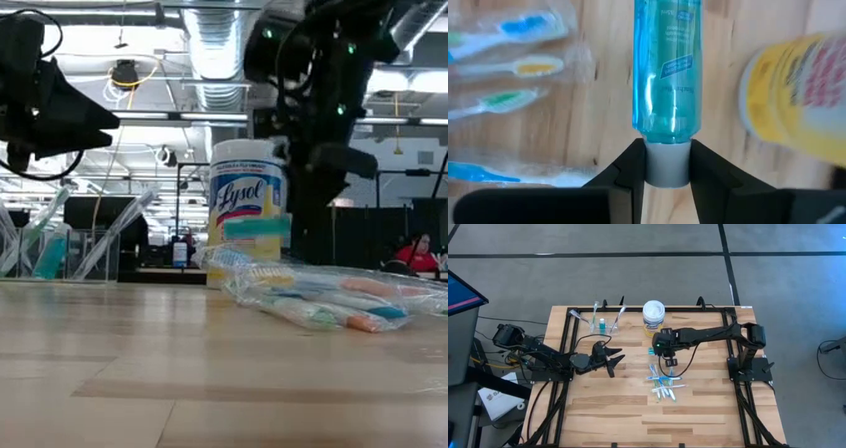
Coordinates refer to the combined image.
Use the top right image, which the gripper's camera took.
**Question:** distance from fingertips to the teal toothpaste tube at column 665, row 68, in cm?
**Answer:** about 4.4 centimetres

